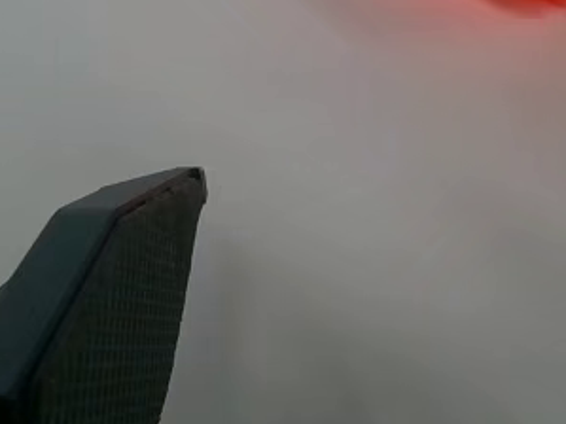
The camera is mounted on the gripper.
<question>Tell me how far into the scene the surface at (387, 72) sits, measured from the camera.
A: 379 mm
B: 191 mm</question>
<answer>B</answer>
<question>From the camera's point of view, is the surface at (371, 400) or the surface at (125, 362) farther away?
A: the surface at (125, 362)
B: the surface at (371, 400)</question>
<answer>B</answer>
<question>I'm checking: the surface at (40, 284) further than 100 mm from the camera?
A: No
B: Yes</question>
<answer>A</answer>
